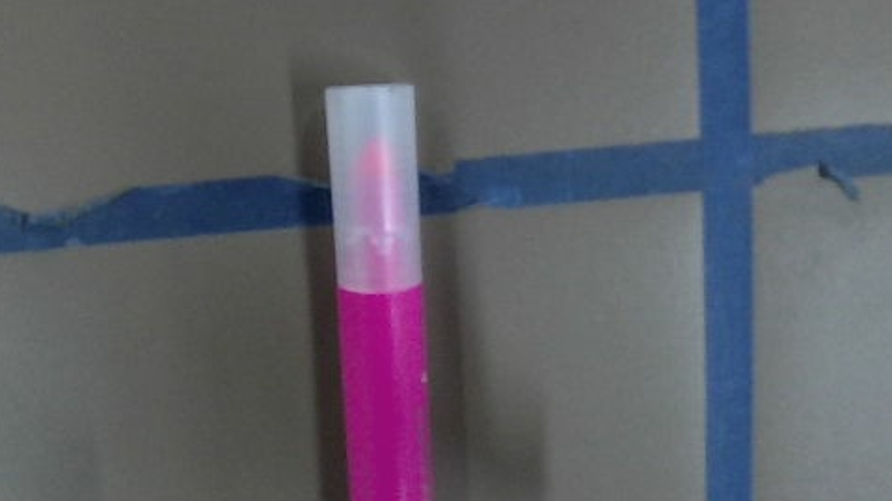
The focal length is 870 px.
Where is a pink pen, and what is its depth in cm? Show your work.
Location: (371, 118)
Edge pixels: (345, 416), (426, 411)
Span in pixels = √((426 - 345)² + (416 - 411)²) = 81 px
True span ≈ 1.5 cm
Depth = focal length × true span / span in pixels = 870 × 1.5 / 81 = 16.1 cm
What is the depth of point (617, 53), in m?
0.159
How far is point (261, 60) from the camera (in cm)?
15.4
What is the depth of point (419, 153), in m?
0.160
